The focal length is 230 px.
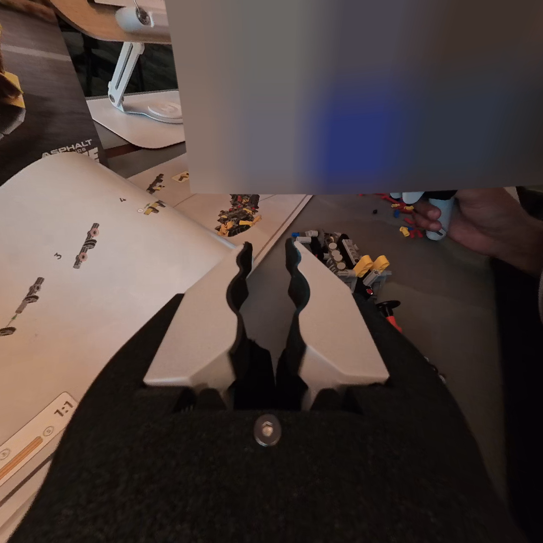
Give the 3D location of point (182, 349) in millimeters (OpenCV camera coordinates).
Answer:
(-28, 25, 72)

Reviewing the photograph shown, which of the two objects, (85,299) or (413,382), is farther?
(85,299)

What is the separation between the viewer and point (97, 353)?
0.500 feet

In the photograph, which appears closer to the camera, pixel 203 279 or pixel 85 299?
pixel 203 279

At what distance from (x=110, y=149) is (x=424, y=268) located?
0.45 metres

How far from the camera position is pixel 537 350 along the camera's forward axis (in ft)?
0.75

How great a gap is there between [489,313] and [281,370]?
10.70 inches

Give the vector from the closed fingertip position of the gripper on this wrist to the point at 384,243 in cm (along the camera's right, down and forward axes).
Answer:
(15.7, -2.5, 16.3)

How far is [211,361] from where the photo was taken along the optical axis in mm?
68

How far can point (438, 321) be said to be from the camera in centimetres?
24.7

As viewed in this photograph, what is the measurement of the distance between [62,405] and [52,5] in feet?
1.01

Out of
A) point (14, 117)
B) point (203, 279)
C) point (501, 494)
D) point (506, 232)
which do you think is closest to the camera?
point (203, 279)

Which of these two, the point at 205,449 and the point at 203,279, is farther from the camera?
the point at 203,279

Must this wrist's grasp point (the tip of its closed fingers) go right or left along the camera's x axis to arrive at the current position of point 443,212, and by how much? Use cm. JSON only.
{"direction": "right", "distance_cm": 23.0}

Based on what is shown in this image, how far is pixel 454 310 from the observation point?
263 mm

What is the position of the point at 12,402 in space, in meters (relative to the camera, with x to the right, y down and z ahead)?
(-0.151, 0.076, 0.133)

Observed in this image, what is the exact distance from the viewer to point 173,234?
18.1 centimetres

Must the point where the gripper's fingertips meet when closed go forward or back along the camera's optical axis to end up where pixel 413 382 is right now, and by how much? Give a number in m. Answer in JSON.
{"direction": "back", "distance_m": 0.090}

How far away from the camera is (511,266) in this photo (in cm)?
31.8

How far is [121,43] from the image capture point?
2.12 metres

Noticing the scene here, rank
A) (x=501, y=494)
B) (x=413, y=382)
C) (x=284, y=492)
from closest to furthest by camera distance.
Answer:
1. (x=284, y=492)
2. (x=413, y=382)
3. (x=501, y=494)

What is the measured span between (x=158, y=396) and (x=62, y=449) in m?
0.02

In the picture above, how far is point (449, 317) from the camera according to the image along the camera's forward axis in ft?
0.84

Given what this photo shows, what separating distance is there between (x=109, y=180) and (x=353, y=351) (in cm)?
23.5

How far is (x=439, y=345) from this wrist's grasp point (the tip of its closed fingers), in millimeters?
205

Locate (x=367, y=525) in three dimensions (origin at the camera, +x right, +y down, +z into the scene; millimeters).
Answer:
(16, 42, 38)

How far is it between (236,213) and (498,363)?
32.2 centimetres
